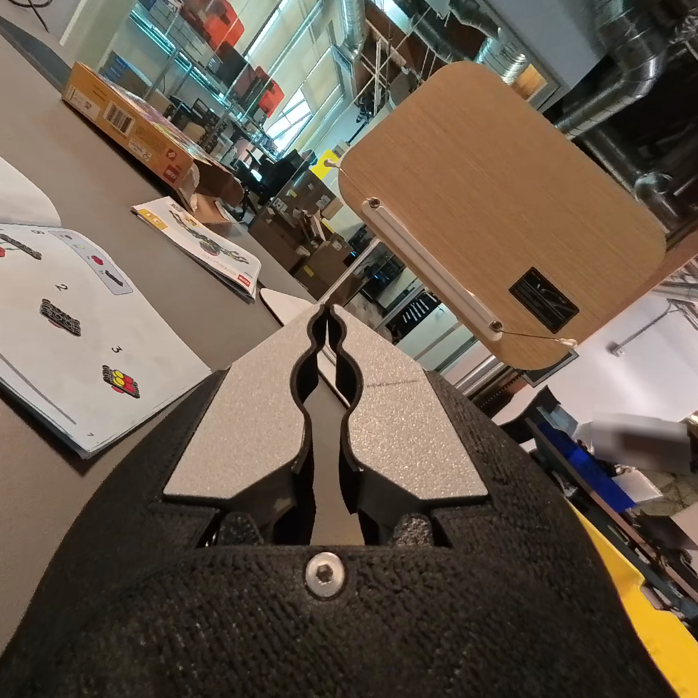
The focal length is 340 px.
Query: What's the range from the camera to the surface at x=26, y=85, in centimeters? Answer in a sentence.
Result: Along the camera's viewing axis, the surface at x=26, y=85 is 31.8 centimetres out.
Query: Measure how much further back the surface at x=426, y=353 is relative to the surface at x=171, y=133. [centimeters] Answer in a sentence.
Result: The extra depth of the surface at x=426, y=353 over the surface at x=171, y=133 is 412.9 centimetres.
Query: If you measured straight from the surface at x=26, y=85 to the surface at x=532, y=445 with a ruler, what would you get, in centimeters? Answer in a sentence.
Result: The surface at x=532, y=445 lies at a distance from the surface at x=26, y=85 of about 376.1 centimetres.
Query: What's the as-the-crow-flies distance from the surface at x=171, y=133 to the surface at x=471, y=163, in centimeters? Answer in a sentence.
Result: The surface at x=471, y=163 lies at a distance from the surface at x=171, y=133 of about 36.6 centimetres.
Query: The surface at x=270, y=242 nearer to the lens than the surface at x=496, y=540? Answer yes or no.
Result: No.
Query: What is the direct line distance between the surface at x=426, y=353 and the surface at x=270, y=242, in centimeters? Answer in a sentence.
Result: Taking depth into account, the surface at x=426, y=353 and the surface at x=270, y=242 are 257.5 centimetres apart.
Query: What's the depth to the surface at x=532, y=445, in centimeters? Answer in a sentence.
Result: The camera is separated from the surface at x=532, y=445 by 329.0 centimetres.
